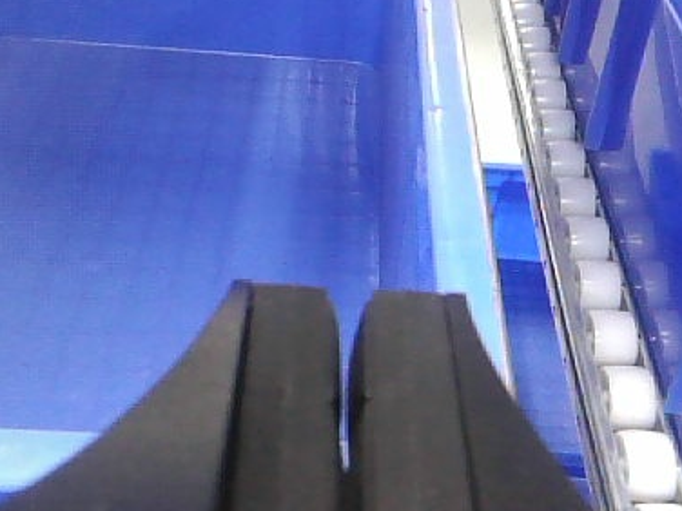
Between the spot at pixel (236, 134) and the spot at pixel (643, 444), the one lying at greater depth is the spot at pixel (236, 134).
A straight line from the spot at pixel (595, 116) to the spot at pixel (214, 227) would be 24 cm long.
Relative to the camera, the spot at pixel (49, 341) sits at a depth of 41 cm.
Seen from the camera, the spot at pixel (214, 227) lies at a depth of 47 cm.
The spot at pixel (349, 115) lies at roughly 54 cm from the camera.
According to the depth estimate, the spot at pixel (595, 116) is 53 cm from the camera.
